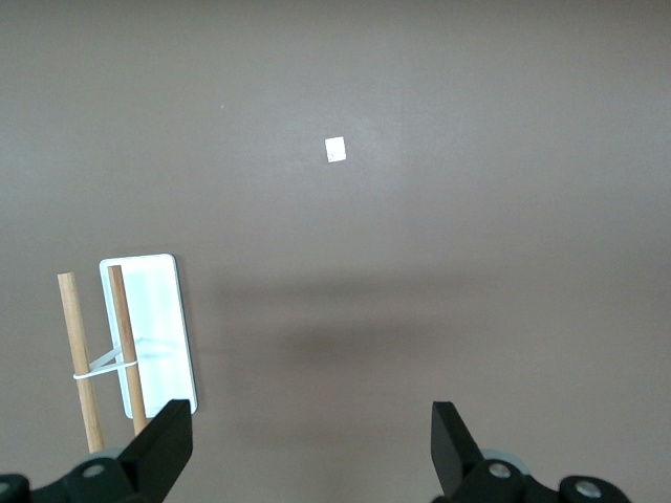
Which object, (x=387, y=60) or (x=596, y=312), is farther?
(x=596, y=312)

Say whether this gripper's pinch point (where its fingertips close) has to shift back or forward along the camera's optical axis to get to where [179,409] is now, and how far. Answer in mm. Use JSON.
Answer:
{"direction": "back", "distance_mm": 25}

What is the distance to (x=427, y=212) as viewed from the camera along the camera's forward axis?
551 mm

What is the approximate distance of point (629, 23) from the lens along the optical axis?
51.1cm

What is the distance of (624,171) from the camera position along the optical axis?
53.7 centimetres

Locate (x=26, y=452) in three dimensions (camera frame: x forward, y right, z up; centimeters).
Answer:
(61.6, -47.6, -30.0)

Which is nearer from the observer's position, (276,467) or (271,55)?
(271,55)

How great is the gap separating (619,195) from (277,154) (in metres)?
0.463

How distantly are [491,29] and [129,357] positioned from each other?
608 mm

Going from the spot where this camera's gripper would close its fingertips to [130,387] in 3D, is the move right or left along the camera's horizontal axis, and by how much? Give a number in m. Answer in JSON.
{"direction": "left", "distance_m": 0.241}

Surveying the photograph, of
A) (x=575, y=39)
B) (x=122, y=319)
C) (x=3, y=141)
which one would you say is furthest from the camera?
(x=3, y=141)

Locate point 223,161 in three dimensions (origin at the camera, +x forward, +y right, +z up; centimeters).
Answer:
(54.7, -15.5, 12.7)

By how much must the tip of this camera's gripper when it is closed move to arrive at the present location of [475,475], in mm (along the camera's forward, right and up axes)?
(-61, 45, 6)

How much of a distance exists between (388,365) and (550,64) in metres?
0.457

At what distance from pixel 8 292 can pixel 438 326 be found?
61.9 centimetres

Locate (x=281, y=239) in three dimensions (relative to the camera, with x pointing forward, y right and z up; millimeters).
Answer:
(561, -79, 23)

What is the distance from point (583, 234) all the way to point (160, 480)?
1.919ft

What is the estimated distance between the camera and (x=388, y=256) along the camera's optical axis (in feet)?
1.840

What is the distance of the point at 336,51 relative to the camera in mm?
524

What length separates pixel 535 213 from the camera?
0.548 metres

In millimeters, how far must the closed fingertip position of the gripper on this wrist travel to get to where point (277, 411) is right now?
471

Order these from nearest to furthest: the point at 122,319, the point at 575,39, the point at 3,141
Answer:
the point at 122,319, the point at 575,39, the point at 3,141

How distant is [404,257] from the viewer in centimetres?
56.1

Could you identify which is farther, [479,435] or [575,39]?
[479,435]

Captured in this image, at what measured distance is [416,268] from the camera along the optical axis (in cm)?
56.2

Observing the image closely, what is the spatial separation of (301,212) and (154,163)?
0.690 feet

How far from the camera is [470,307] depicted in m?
0.568
